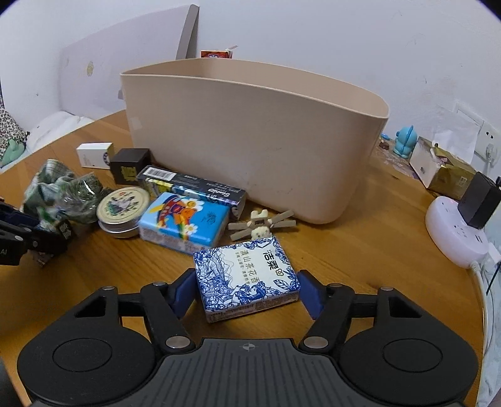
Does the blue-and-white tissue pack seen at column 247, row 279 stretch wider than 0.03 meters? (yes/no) yes
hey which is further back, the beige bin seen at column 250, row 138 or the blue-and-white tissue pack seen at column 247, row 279 My answer is the beige bin.
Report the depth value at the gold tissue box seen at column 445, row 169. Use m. Close to 0.28 meters.
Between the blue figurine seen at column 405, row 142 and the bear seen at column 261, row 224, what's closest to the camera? The bear is closer to the camera.
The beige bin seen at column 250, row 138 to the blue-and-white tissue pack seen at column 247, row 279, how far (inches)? ~4 inches
